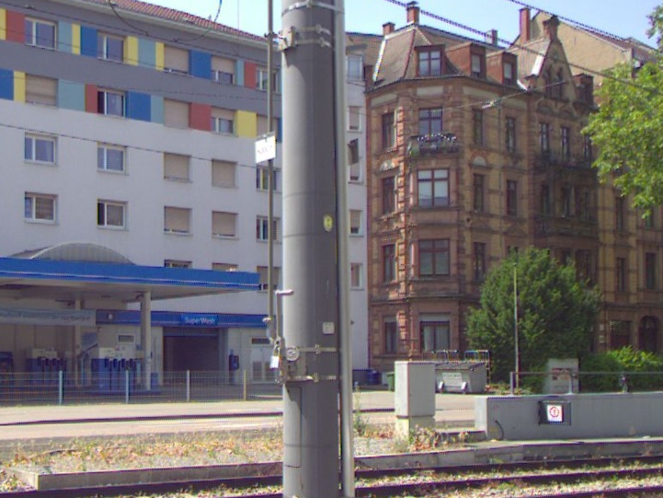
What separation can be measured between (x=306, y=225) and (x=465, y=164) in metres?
47.2

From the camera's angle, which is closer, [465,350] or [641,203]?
[465,350]

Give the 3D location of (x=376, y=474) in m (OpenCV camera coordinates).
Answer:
(0.64, 3.18, 13.60)

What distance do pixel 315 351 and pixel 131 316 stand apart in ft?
141

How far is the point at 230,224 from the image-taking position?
5183cm

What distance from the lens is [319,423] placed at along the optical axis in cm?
476

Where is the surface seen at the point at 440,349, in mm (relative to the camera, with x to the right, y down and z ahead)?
(5317, 4946, 48457)

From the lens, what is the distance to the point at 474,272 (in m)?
51.0

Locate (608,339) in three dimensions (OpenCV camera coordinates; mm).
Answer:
(13221, 4415, 48863)

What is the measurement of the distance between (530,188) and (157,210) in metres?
21.0

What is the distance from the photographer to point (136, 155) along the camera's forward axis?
4748cm

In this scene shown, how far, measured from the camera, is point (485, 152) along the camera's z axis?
52625 millimetres

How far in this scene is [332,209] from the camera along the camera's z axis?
498cm

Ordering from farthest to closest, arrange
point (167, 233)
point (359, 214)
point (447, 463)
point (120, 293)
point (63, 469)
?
point (359, 214) > point (167, 233) > point (120, 293) > point (447, 463) > point (63, 469)

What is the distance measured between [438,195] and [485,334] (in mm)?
8112

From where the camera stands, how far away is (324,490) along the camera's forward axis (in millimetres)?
4764

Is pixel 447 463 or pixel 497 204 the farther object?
pixel 497 204

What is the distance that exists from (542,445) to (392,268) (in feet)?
105

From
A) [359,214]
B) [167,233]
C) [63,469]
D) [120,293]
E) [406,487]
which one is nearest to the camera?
[63,469]

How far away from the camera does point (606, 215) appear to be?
60297 millimetres

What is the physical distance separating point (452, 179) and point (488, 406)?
1276 inches

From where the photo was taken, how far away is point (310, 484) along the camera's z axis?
467 cm

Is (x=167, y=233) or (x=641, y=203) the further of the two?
(x=641, y=203)
